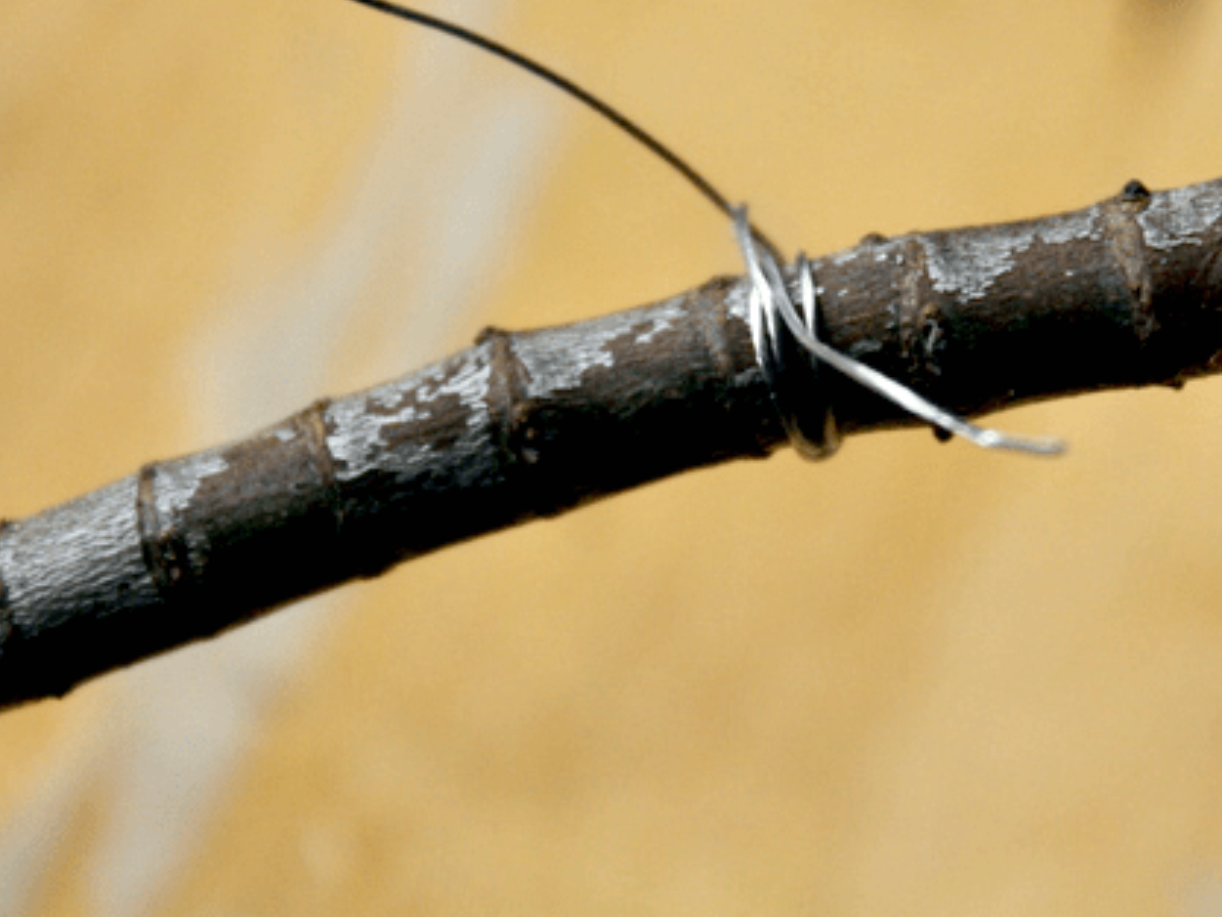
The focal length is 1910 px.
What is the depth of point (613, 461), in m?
0.097
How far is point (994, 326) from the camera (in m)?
0.092
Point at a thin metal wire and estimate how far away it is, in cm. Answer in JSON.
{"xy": [845, 364], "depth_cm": 9.2}
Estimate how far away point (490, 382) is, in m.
0.096
